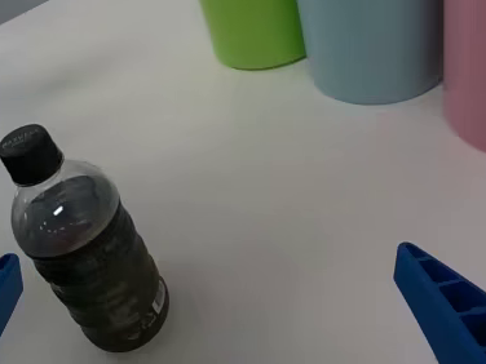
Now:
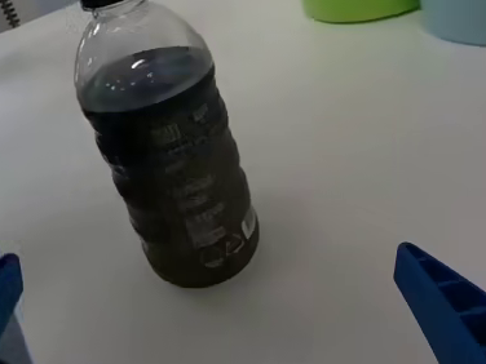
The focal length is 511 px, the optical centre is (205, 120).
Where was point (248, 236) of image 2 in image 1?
[159, 311]
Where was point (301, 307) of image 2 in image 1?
out of view
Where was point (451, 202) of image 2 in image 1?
[311, 267]
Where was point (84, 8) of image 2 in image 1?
[15, 183]
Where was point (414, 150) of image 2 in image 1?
[290, 216]
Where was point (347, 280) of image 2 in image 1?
[232, 341]
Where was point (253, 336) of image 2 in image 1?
out of view
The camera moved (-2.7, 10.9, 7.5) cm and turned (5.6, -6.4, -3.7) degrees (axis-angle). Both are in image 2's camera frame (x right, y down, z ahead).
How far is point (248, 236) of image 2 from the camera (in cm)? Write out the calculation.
In image 1: (159, 311)
Lens distortion: small
Corrected for the turn = (159, 311) rotated by (-5.6, 6.4, 3.7) degrees = (201, 367)
Shift in y = 367 − 236 = 131 px
Pixels from centre = 367 − 120 = 247 px
Depth = (focal length × move down − pixels from centre × move ahead) ÷ shift = (511 × 10.9 − 247 × 7.5) ÷ 131 = (5569.9 − 1852.5) ÷ 131 = 3717.4 ÷ 131 = 28.4 cm
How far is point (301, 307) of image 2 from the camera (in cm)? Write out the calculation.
In image 1: out of view, so can't triangulate
Depth by eye ≈ 25.3 cm
